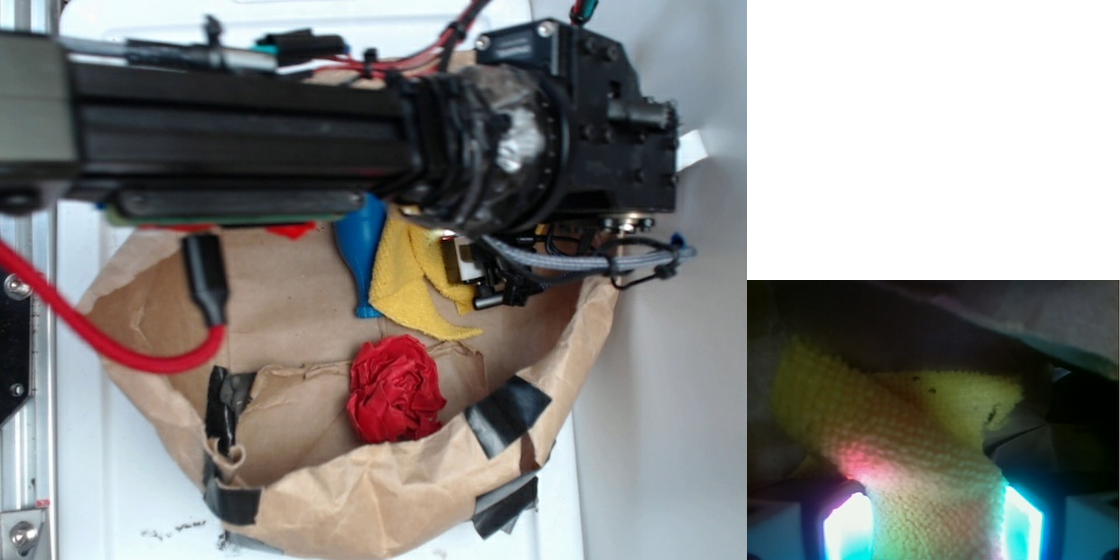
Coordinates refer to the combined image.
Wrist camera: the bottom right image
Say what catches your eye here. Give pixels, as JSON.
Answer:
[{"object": "yellow cloth", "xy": [934, 473]}]

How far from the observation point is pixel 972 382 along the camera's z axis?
0.080 metres
